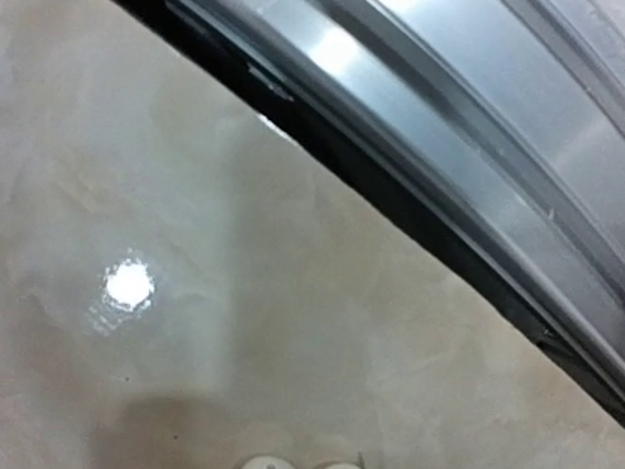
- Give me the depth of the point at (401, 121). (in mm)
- 94 millimeters
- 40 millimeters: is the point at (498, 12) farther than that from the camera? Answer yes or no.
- yes
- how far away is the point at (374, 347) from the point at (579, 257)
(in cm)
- 5.0 centimeters
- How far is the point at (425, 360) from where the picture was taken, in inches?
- 3.9 inches
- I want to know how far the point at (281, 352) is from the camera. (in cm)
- 9.4 centimeters
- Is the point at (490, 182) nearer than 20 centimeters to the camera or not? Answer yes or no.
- yes
